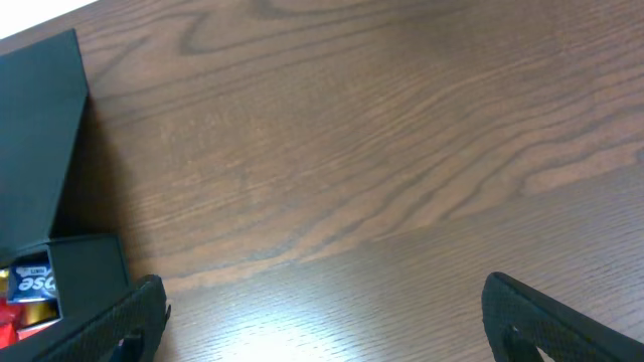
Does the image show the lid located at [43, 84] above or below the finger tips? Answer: above
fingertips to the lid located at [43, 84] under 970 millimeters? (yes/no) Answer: yes
